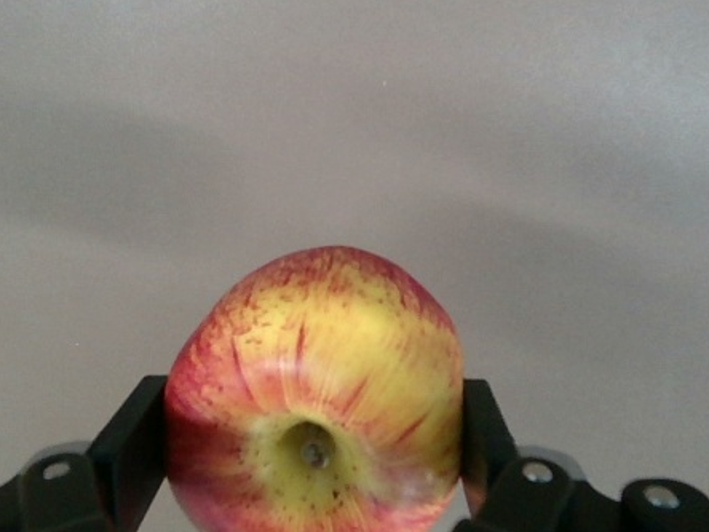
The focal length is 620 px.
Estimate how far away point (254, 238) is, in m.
0.352
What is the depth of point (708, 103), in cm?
33.3
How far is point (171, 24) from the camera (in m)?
0.324
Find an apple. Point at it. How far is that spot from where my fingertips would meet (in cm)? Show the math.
Where the fingertips would meet: at (314, 423), depth ≈ 16.4 cm
Apple: at (313, 390), depth ≈ 12.5 cm
Ahead = object depth - fingertip depth = 12.5 - 16.4 = -3.9 cm
Right of the fingertips ≈ 0.2 cm
Down from the fingertips ≈ -2.2 cm
Straight-line distance = √(ahead² + right² + down²) = √((-3.9)² + 0.2² + (-2.2)²) = 4.5 cm
